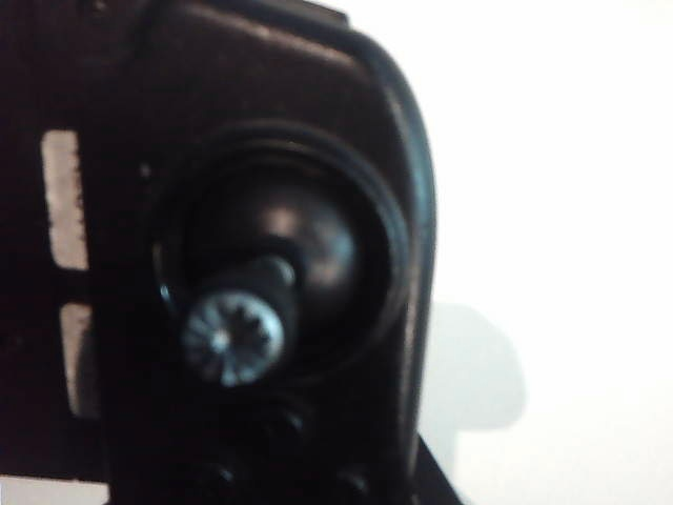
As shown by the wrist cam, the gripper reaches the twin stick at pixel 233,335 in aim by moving up.
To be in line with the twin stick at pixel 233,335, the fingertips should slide 4 millimeters to the left.
